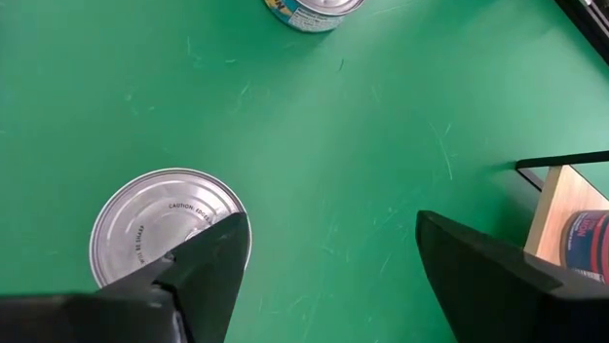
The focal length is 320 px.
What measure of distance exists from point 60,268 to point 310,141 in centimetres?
18.4

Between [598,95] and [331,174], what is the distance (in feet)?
1.343

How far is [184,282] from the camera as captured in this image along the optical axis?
61 mm

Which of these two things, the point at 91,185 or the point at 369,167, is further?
the point at 369,167

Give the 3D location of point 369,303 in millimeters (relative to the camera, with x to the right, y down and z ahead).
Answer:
(55, 111, 268)

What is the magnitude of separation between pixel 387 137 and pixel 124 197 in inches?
8.24

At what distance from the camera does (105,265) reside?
172 millimetres

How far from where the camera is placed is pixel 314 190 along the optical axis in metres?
0.253

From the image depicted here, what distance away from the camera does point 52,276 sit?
186 mm

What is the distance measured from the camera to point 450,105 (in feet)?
1.032

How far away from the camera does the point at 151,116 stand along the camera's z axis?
21.1 cm

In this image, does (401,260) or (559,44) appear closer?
(401,260)

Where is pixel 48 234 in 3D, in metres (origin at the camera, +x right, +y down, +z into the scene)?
(-0.154, 0.038, 0.187)

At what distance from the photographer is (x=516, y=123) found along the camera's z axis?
352 millimetres

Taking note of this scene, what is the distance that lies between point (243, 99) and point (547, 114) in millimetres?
359

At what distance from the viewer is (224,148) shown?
0.228 metres

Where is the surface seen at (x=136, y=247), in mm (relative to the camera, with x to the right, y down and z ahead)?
(-96, 43, 179)

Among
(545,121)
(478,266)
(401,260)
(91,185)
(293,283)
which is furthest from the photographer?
(545,121)

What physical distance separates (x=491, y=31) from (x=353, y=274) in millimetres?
301

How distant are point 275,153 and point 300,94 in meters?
0.053

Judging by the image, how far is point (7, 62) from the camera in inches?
7.20

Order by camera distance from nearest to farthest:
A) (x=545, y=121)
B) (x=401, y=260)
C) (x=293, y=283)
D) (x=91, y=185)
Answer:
(x=91, y=185), (x=293, y=283), (x=401, y=260), (x=545, y=121)
